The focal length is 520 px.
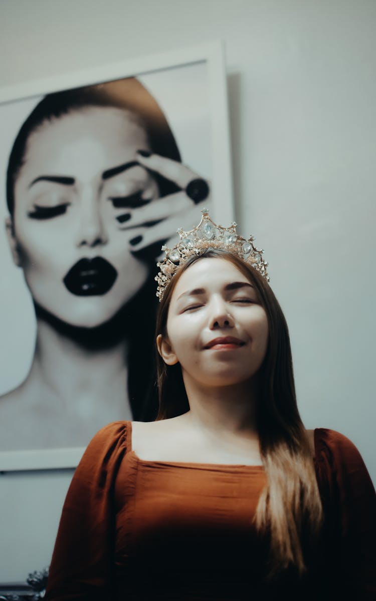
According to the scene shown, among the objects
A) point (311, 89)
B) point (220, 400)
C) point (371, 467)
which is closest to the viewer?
point (220, 400)

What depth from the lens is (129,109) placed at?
5.42ft

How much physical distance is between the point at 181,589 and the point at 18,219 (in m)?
1.24

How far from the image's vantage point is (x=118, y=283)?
1563mm

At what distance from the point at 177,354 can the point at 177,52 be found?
3.51ft

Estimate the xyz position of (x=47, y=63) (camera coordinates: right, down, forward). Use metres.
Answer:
(-0.49, -0.83, 1.82)

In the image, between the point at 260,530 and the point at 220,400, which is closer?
the point at 260,530

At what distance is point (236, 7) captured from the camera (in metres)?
1.70

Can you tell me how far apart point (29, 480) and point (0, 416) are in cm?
22

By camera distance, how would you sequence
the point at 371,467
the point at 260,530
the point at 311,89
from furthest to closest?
the point at 311,89 → the point at 371,467 → the point at 260,530

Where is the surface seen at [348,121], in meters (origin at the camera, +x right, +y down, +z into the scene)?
(0.47, -0.52, 1.52)

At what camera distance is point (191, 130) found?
1.58m

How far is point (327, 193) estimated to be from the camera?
4.91 feet

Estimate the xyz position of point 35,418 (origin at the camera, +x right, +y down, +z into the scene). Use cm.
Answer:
(-45, 35, 154)

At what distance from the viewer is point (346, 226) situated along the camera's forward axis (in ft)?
4.81

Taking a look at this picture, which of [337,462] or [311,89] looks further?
[311,89]

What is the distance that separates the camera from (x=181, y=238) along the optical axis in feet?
3.79

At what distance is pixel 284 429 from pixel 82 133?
1.17 m

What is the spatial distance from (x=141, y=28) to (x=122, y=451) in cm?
143

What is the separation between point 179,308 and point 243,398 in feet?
0.72

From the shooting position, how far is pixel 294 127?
61.2 inches

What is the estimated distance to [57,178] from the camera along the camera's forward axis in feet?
5.46

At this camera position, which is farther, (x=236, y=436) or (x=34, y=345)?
(x=34, y=345)
